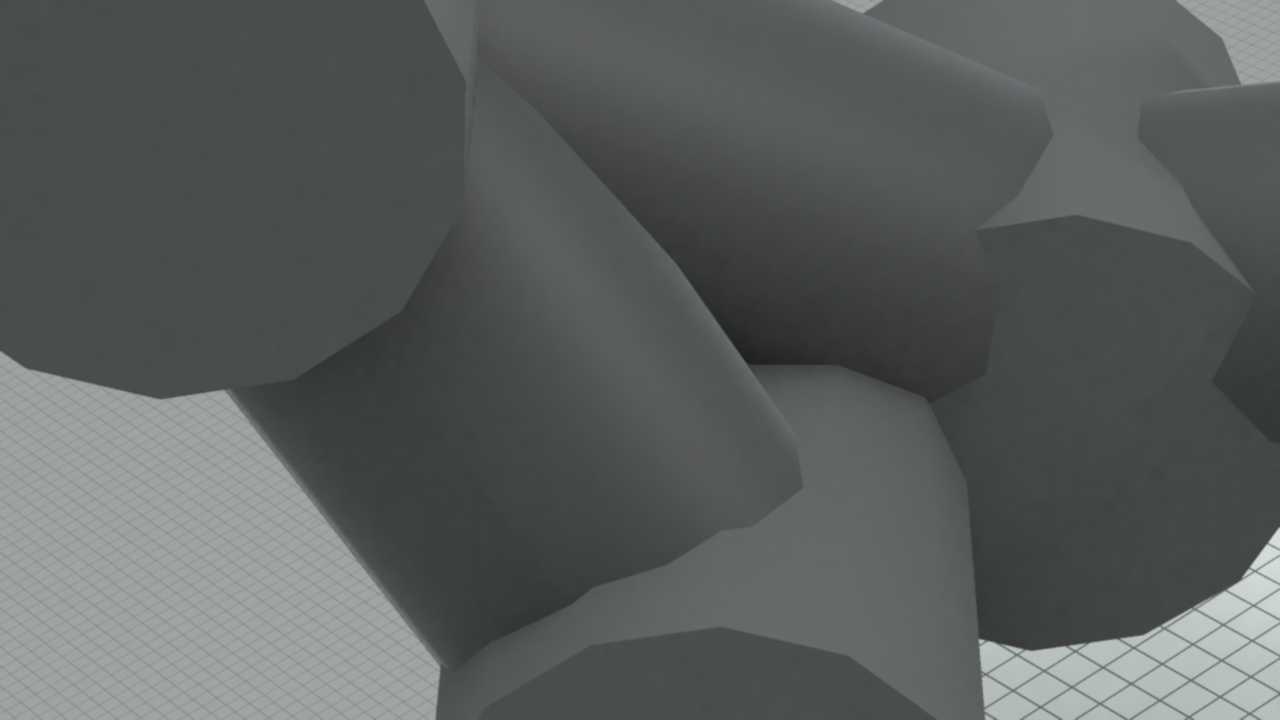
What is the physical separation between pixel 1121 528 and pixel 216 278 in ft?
0.765

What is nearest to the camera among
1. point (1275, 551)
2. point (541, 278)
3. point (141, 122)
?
point (141, 122)

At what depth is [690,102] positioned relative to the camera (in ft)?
2.569

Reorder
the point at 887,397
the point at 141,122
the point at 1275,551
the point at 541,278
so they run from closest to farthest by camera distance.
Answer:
the point at 141,122
the point at 541,278
the point at 887,397
the point at 1275,551

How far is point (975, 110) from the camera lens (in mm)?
845

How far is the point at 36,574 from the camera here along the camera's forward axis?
2.346 m

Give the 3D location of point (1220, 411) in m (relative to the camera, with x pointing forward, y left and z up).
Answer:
(0.859, -0.115, -0.010)

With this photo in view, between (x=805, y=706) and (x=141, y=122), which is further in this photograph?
(x=805, y=706)

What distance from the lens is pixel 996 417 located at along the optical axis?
0.861 m

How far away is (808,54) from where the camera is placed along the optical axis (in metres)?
0.810

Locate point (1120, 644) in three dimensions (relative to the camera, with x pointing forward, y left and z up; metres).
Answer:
(1.007, -0.112, -0.066)

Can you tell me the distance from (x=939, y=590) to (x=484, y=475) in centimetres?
9.6

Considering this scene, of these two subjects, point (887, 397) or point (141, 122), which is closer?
point (141, 122)

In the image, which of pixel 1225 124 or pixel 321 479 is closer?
pixel 321 479

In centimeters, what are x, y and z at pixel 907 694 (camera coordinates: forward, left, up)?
(76.4, -4.7, -5.9)

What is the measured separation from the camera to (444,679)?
2.635 feet

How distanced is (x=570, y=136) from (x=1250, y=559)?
194 millimetres

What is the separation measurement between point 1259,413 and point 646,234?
14.5cm

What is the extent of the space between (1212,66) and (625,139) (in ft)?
0.644

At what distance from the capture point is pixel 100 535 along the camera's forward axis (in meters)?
2.367

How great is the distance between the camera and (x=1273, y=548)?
102.8 centimetres

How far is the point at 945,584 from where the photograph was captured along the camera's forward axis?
0.811 meters

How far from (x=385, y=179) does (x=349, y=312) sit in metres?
0.027
